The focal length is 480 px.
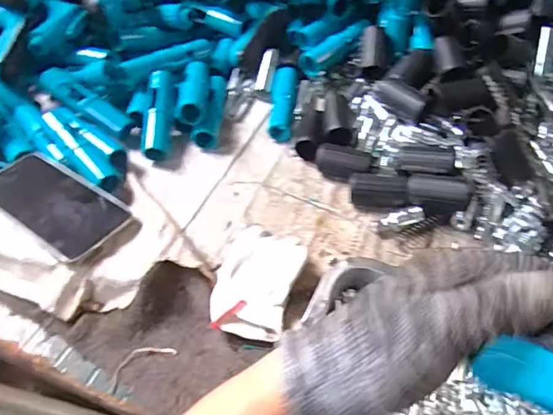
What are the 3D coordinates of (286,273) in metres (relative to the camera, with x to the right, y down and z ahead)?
(0.010, 0.061, 0.445)

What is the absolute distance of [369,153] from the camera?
1.863 feet

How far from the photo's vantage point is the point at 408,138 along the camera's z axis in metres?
0.559

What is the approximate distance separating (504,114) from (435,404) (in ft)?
1.155

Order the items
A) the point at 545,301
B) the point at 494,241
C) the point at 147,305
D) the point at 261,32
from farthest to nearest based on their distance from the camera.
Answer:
the point at 261,32 > the point at 494,241 > the point at 147,305 > the point at 545,301

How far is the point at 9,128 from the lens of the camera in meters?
0.580

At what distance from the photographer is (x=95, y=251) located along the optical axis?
1.465 ft

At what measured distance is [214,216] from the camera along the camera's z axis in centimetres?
52.6

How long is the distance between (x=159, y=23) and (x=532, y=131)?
520 millimetres

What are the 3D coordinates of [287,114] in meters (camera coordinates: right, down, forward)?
(0.014, -0.119, 0.615)

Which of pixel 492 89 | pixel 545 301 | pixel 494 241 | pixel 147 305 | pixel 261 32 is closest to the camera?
pixel 545 301

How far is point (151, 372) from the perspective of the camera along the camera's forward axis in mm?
414

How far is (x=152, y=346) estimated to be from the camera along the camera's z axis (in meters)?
0.425

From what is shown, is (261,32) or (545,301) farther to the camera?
(261,32)

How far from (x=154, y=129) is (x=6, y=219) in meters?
0.190

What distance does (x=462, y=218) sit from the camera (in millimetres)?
499

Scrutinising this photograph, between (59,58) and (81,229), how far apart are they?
0.324 metres

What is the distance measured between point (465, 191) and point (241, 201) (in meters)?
0.238

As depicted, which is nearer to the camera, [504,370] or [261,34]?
[504,370]

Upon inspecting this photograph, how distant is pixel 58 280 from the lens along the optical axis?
0.441 meters

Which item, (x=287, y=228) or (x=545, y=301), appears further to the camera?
(x=287, y=228)

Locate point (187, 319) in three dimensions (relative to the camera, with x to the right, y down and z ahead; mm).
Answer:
(-80, 101, 444)

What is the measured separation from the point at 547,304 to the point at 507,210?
13.67 inches
